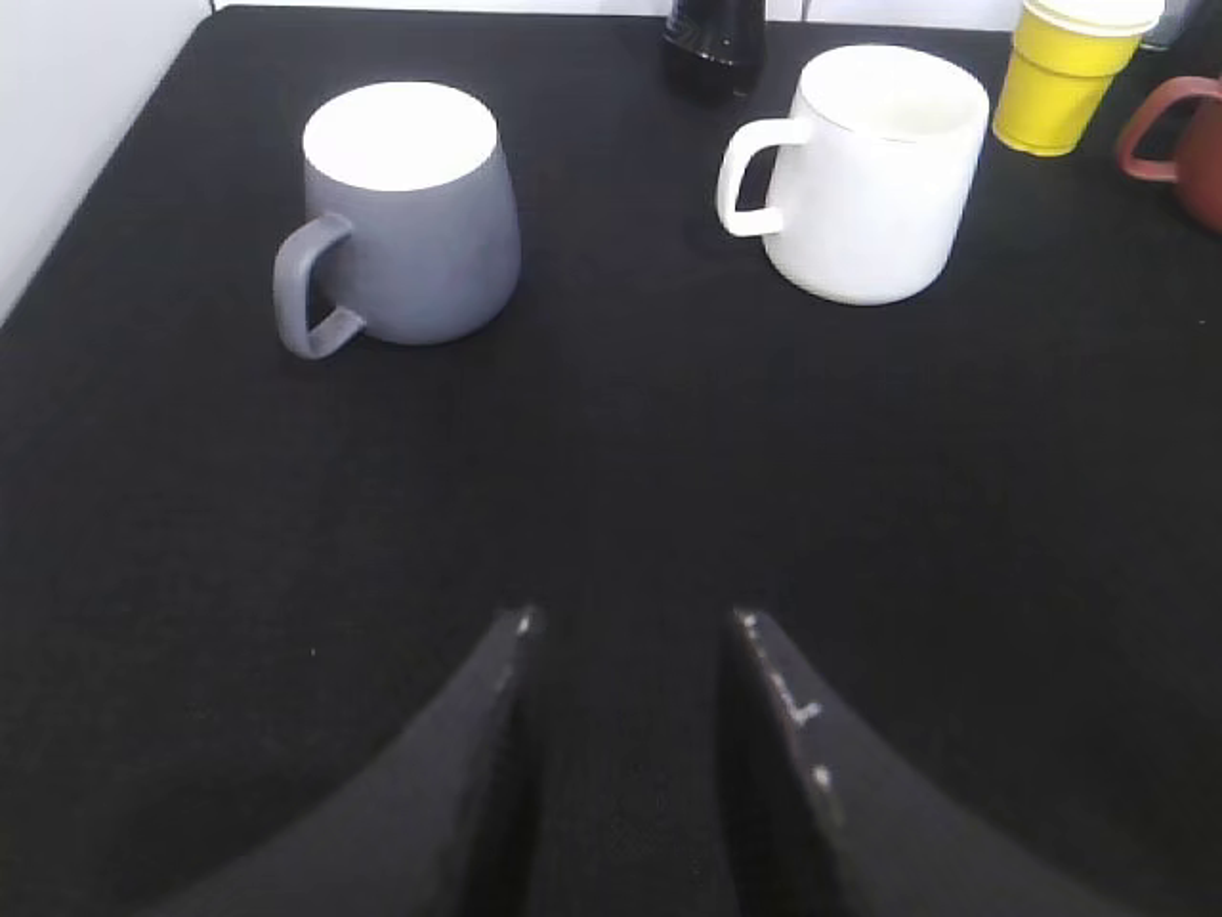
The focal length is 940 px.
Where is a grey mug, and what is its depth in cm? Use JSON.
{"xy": [405, 214], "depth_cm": 34.3}
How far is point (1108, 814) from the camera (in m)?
0.281
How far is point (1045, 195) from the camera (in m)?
0.503
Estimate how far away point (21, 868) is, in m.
0.255
